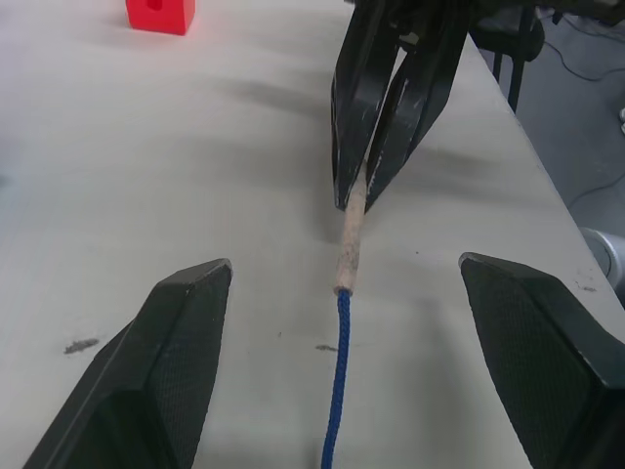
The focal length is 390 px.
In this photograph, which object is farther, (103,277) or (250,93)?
(250,93)

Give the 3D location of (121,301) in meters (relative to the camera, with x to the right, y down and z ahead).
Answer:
(-0.052, 0.019, 0.104)

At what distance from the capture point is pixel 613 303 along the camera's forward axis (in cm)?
13.0

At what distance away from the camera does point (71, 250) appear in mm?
112

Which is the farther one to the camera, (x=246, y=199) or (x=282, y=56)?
(x=282, y=56)

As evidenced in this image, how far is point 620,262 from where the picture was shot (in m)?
0.29

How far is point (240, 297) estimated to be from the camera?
11.0 centimetres

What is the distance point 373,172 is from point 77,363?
93mm

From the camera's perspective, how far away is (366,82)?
0.11 meters

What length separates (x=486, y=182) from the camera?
0.531ft

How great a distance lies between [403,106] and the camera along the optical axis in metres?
0.11

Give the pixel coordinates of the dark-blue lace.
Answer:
[340,371]

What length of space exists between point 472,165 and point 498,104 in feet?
0.22

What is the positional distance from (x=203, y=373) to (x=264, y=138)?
0.347ft

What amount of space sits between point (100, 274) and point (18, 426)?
40 millimetres

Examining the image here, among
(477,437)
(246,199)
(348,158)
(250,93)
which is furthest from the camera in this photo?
(250,93)

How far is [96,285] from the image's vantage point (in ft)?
0.35

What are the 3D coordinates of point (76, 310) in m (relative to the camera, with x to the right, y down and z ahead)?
(-0.063, 0.020, 0.101)
